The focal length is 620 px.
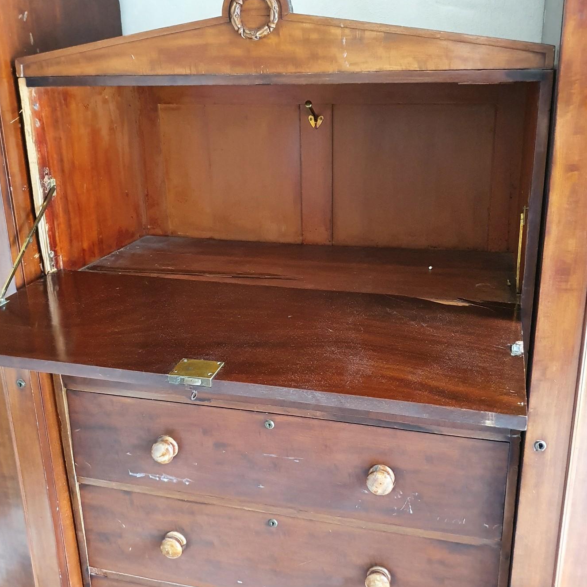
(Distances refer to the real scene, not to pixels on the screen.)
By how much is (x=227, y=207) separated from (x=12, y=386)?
61 cm

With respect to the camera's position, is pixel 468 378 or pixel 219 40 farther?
pixel 219 40

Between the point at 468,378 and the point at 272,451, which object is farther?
the point at 272,451

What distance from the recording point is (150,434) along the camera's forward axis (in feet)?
3.34

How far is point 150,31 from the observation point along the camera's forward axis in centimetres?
94

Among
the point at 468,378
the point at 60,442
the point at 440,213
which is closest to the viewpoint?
the point at 468,378

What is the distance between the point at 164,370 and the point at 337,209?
686 mm

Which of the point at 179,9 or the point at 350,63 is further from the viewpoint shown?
the point at 179,9

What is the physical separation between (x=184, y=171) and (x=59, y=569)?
0.88 meters

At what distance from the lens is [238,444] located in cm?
98

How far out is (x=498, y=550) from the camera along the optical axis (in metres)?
0.93

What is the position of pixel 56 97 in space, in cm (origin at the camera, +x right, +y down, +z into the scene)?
(-44, -37, 115)

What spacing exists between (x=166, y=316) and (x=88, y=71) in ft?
1.37

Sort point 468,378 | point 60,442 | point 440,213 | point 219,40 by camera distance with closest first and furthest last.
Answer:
point 468,378, point 219,40, point 60,442, point 440,213

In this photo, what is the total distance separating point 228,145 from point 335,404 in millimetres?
819

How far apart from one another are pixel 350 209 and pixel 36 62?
681 mm

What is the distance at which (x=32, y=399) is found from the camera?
1.08 meters

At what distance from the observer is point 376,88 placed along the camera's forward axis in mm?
1268

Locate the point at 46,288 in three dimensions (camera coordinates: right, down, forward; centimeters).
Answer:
(-45, -1, 112)

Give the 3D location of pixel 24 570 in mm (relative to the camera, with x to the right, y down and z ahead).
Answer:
(-532, 547, 1228)

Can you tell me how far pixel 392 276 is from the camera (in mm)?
1173

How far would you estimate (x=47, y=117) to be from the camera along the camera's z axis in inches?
44.3

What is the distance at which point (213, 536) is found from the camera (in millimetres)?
1062
